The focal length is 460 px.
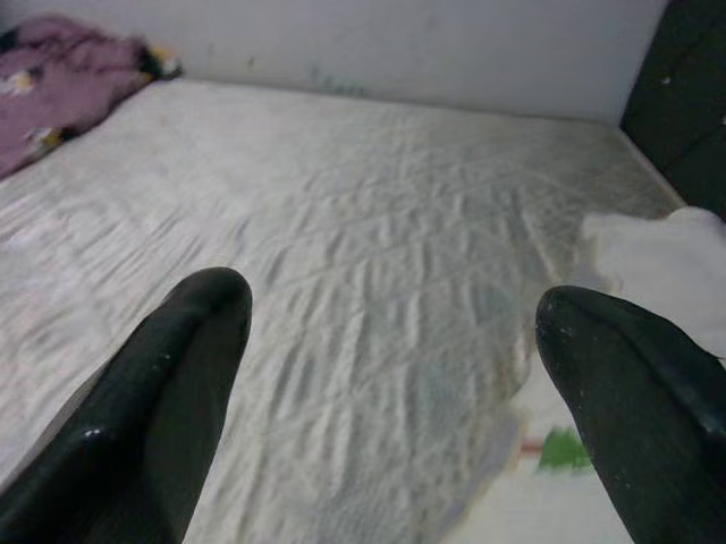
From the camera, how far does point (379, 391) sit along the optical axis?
512mm

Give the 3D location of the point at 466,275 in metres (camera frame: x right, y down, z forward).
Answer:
(0.147, 0.007, 0.691)

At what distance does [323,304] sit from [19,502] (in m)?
0.567

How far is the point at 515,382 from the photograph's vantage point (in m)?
0.539

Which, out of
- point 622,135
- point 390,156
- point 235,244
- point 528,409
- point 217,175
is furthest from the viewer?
point 622,135

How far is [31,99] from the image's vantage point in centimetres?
105.5

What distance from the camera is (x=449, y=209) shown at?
2.768ft

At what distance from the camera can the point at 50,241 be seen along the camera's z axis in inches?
27.27

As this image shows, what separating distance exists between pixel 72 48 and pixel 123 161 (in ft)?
2.010

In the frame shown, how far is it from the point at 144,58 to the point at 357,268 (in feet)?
3.333

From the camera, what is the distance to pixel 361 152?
3.313 ft

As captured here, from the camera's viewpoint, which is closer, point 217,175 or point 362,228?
point 362,228

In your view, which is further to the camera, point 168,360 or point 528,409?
point 528,409

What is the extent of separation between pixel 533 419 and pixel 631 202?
27.97 inches

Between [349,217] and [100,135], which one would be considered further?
[100,135]

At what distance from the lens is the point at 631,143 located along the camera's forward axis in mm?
1140

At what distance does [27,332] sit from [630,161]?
1175mm

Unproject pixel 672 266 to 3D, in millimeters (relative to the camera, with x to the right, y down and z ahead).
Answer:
(315, -4, 478)

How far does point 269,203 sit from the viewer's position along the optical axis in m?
0.812

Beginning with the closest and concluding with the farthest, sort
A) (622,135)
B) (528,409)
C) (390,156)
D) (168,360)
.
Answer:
(168,360) → (528,409) → (390,156) → (622,135)

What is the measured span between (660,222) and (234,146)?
79.8cm

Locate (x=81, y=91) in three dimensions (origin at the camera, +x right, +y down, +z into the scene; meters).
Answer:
(-0.692, -0.435, 1.108)

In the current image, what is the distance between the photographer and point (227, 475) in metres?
0.425
